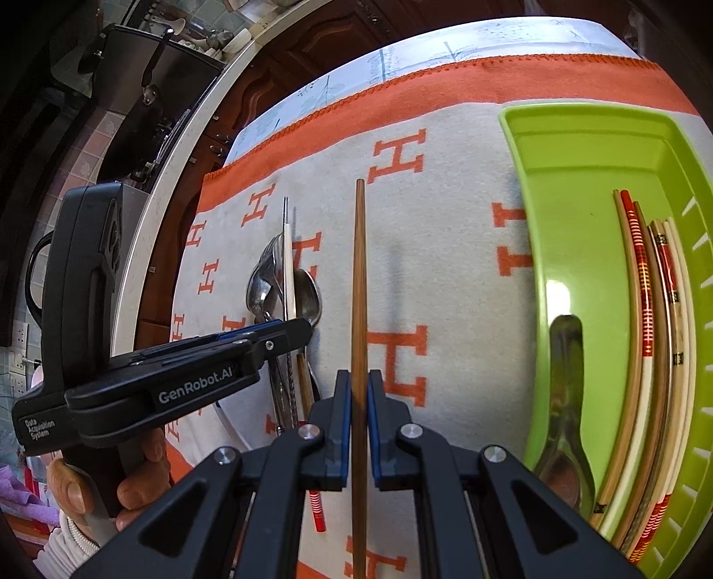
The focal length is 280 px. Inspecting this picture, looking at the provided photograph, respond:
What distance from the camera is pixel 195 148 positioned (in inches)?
15.75

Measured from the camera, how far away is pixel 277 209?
24.0cm

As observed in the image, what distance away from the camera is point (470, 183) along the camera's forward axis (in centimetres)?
13.9

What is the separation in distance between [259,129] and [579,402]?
1.597 ft

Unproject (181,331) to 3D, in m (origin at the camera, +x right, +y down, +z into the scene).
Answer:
(-0.241, 0.034, 0.318)

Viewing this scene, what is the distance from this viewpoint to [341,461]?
0.224ft

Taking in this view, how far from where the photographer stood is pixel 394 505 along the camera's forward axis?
123mm

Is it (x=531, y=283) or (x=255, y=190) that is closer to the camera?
(x=531, y=283)

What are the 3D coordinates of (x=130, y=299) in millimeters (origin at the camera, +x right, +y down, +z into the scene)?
(-361, -12, 325)

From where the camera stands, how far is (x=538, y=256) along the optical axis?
76 millimetres

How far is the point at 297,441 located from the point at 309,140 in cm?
27.1

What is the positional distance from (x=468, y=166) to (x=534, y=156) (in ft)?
0.146

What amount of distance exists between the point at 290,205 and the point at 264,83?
60.8 centimetres

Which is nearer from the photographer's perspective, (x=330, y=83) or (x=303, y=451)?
(x=303, y=451)

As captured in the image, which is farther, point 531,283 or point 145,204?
point 145,204

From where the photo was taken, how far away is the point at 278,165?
264mm

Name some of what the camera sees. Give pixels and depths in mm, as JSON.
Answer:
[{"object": "green slotted tray", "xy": [575, 187], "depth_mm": 101}, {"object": "brown wooden chopstick", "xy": [359, 267], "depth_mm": 133}, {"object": "spoon", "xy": [566, 401], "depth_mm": 70}]

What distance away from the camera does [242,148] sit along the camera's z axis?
0.366 metres
